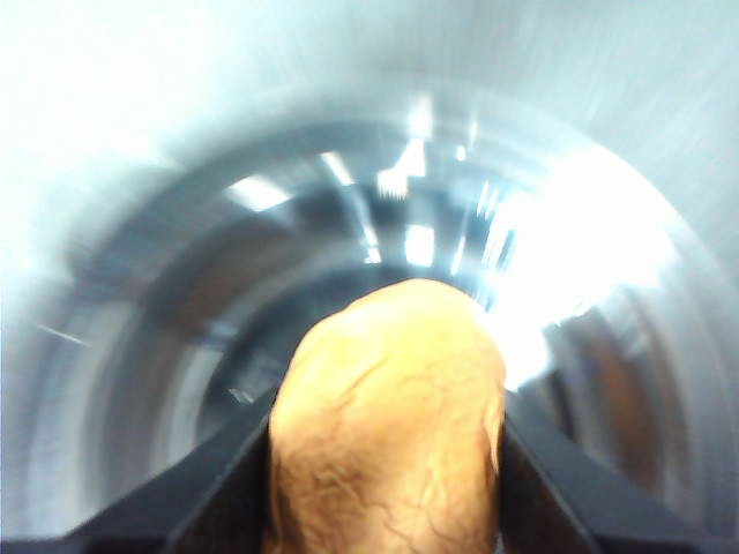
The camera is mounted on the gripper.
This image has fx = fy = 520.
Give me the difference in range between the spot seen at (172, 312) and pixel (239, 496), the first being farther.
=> 133 millimeters.
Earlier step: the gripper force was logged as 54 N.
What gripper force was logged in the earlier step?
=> 54 N
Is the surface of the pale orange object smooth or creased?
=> Its surface is creased, with visible wrinkle lines.
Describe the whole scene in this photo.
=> A pale orange, rounded object with a creased surface is in the foreground between dark gripper parts. Behind it is a shiny, curved metal surface with blurred rings and bright reflections of lights.
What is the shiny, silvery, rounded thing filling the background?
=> It looks like a reflective metal surface, possibly the inside of a bowl or pot.
